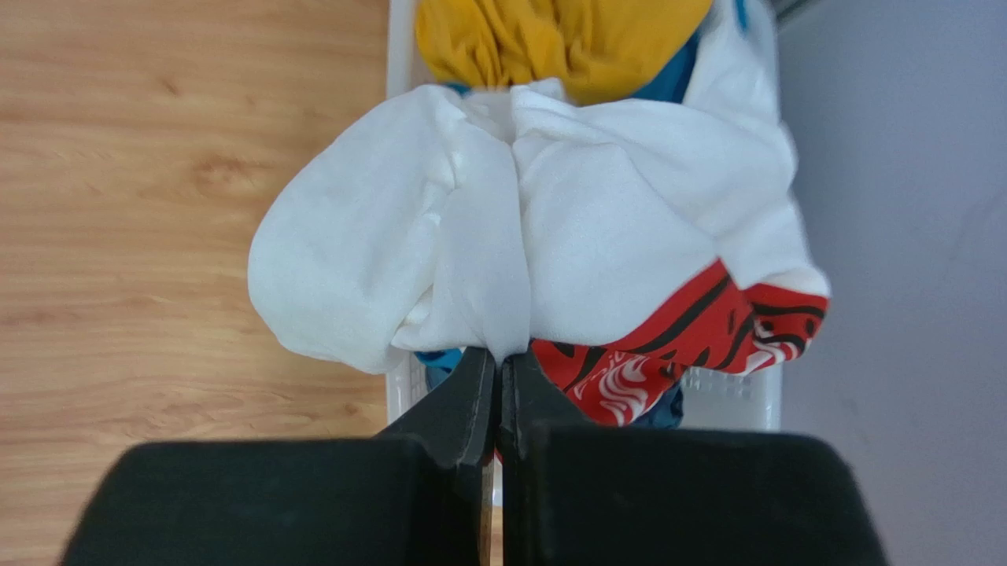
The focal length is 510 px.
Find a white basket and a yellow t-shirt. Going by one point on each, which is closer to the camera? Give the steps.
White basket: at (734, 402), depth ≈ 37.1 cm
Yellow t-shirt: at (556, 41), depth ≈ 27.8 cm
Compare the depths: 27.8 < 37.1
Closer to the camera: yellow t-shirt
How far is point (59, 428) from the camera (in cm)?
35.9
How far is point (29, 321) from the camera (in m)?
0.36
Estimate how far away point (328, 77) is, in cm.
39.9
